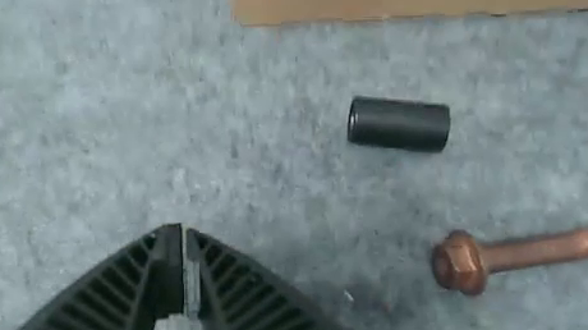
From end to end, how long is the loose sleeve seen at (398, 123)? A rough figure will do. 4 centimeters.
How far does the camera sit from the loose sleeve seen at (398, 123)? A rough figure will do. 21 centimeters.
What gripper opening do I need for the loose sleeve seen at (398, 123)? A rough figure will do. 2 centimeters.
